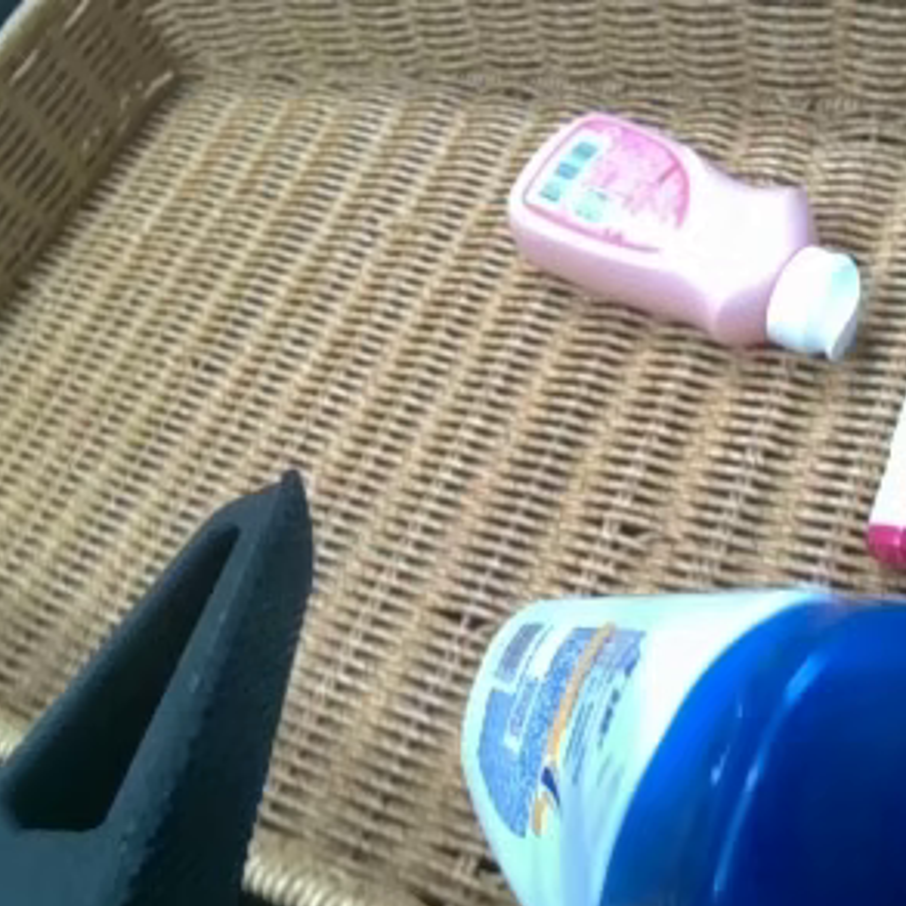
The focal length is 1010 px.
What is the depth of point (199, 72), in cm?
44.3
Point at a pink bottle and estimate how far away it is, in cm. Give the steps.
Pixel: (672, 252)
Opposite edges: (661, 314), (719, 171)
Apparent size = √((719 - 661)² + (314 - 171)²) = 154 px
True size ≈ 4.3 cm
Depth = focal length · true size / apparent size = 1010 · 4.3 / 154 = 28.2 cm
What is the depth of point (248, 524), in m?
0.12
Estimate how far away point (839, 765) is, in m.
0.09
